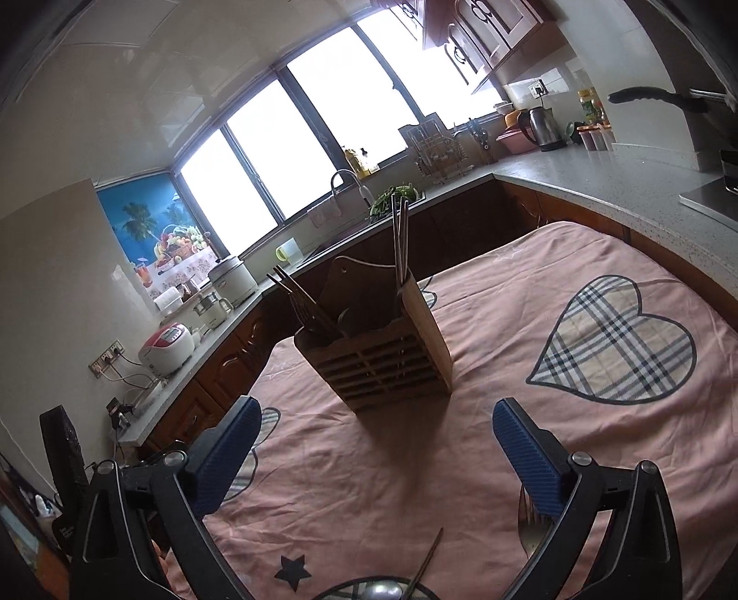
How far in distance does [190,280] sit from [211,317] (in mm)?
581

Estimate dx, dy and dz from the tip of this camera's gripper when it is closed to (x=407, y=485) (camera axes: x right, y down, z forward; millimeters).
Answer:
(30, 126, 109)

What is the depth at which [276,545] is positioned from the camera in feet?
0.734

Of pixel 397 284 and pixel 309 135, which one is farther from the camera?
pixel 309 135

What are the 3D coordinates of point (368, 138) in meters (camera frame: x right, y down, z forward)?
(-0.050, -1.257, 1.729)

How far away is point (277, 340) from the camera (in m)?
1.599

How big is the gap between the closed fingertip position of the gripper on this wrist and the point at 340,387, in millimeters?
234

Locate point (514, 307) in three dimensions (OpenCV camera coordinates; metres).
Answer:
(0.198, -0.014, 0.372)

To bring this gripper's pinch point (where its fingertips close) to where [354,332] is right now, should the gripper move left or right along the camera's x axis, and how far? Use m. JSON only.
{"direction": "left", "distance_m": 0.024}

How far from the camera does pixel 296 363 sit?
0.605 metres

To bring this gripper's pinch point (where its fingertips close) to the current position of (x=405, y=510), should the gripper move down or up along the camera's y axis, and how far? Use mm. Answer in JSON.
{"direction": "down", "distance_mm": 140}

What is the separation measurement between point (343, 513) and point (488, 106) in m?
2.185

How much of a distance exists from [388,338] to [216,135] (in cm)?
254.5

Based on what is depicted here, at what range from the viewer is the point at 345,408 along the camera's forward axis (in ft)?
1.276

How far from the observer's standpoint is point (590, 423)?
18.0cm

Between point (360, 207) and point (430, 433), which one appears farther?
point (360, 207)

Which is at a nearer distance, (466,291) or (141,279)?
(466,291)

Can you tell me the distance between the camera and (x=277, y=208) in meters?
2.077

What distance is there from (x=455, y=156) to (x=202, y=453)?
1711 mm

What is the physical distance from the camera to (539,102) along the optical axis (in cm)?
104.4

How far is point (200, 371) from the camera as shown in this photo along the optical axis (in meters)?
1.060

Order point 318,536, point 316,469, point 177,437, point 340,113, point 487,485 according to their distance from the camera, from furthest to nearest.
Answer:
point 340,113, point 177,437, point 316,469, point 318,536, point 487,485

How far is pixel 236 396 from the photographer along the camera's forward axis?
1192 mm

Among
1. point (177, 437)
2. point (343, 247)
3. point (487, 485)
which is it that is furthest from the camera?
point (343, 247)

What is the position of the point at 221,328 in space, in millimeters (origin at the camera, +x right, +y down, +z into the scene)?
(-817, 65, 1356)

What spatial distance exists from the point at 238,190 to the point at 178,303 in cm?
108.6

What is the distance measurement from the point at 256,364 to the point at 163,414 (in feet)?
2.005
